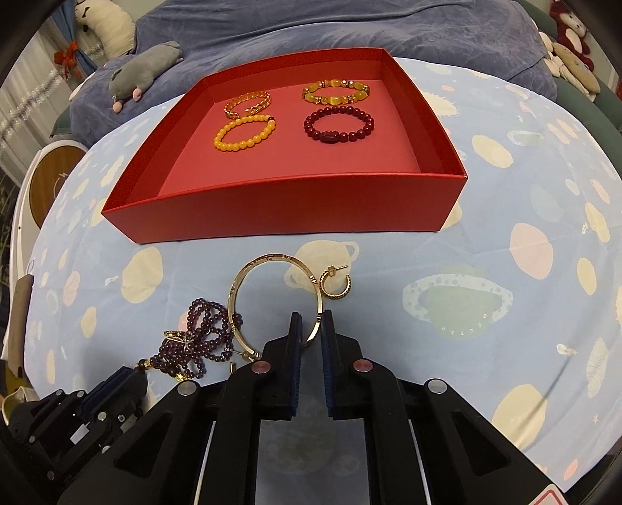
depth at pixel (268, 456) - 10 centimetres
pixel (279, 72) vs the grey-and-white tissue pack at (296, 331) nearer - Not visible
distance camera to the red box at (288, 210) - 13 centimetres
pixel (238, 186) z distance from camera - 11 centimetres
